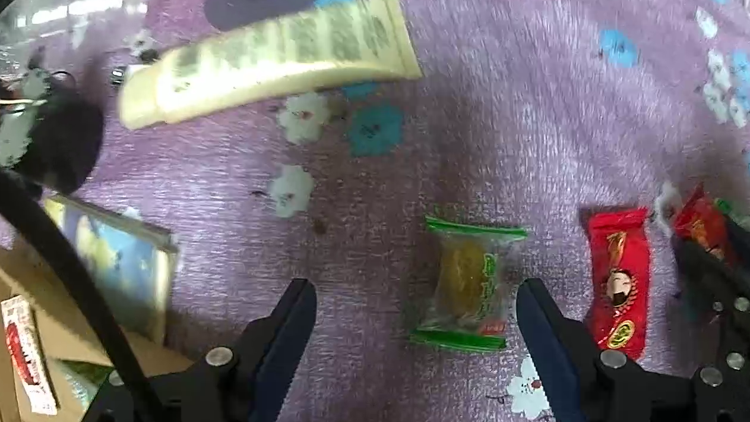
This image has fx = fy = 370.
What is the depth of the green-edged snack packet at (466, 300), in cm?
14.5
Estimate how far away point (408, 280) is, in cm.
13.7
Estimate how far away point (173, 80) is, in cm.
13.0
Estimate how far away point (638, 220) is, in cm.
13.5
